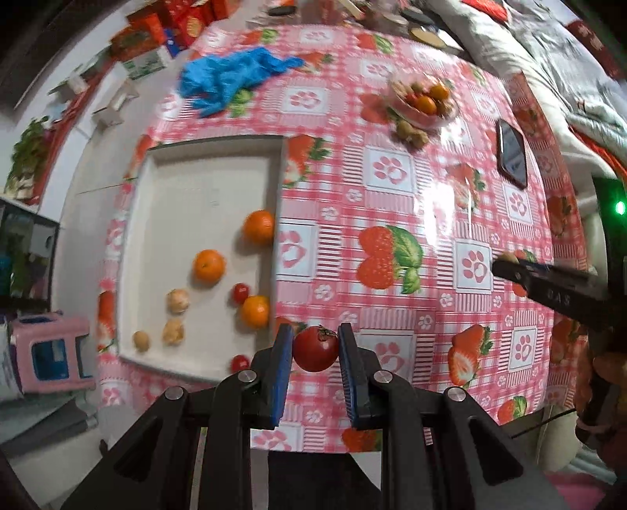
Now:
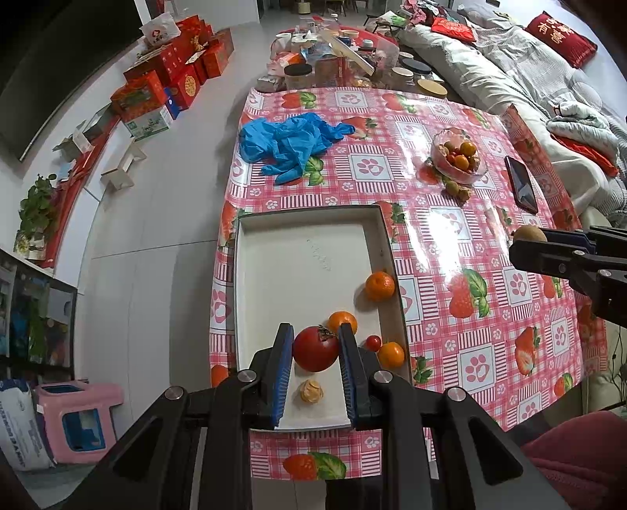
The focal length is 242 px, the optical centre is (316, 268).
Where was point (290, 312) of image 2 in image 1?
[173, 246]
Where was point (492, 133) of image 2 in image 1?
[488, 93]
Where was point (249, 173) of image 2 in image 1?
[180, 108]
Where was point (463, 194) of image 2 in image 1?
[417, 139]
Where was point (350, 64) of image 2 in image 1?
[340, 8]
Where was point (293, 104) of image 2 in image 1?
[251, 41]
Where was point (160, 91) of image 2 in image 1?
[159, 32]
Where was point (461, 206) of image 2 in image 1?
[413, 153]
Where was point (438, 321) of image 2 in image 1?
[336, 285]
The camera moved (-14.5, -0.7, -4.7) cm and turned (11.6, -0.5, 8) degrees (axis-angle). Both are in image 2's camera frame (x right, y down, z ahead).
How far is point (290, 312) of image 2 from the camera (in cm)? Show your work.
In image 1: (173, 246)
Lens distortion: too large to triangulate
Depth ≈ 31.7 cm
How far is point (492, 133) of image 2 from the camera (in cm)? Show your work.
In image 1: (488, 93)
Lens distortion: too large to triangulate
Depth ≈ 46.9 cm
